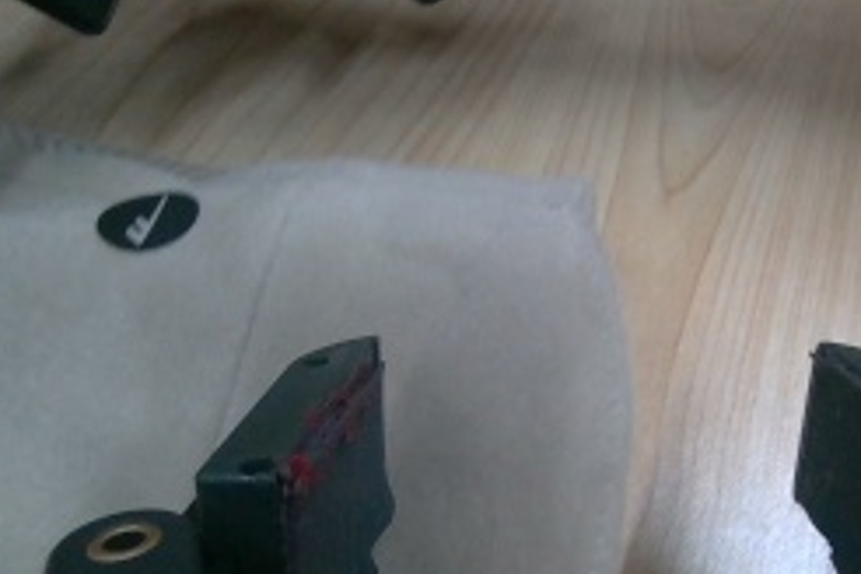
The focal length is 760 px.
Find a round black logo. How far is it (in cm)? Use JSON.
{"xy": [145, 222], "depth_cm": 13.0}
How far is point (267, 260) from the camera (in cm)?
12.5
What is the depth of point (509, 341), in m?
0.120
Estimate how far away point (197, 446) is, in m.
0.112
